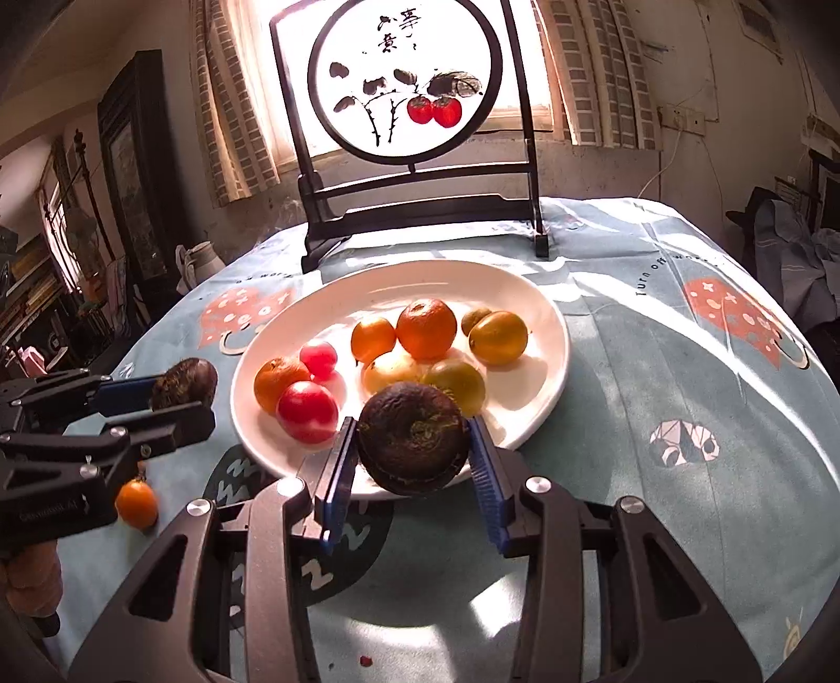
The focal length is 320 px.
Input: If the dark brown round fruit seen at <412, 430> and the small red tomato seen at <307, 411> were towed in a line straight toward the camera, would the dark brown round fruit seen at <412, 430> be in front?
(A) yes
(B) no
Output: (A) yes
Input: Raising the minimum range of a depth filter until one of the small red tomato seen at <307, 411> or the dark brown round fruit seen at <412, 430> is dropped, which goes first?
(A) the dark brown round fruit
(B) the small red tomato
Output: (A) the dark brown round fruit
